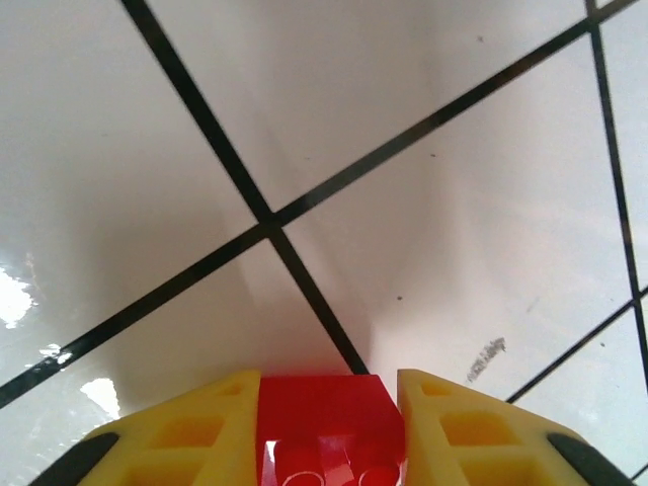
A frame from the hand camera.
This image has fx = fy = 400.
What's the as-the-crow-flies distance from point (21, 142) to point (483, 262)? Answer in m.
Straight line: 0.110 m.
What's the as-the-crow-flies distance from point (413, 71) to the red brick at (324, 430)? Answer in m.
Straight line: 0.081 m.
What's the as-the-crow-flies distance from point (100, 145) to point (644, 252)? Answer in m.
Straight line: 0.169 m.
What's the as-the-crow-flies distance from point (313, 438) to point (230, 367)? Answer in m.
Straight line: 0.026 m.
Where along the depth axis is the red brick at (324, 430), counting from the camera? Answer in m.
I'd say 0.084 m.
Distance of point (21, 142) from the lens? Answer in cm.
That's 6.8 cm.
